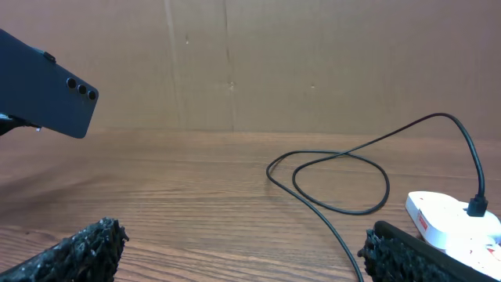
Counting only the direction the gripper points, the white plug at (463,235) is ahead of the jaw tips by 12.4 cm.
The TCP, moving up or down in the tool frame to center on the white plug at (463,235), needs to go 12.5 cm down.
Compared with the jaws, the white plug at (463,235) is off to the right.
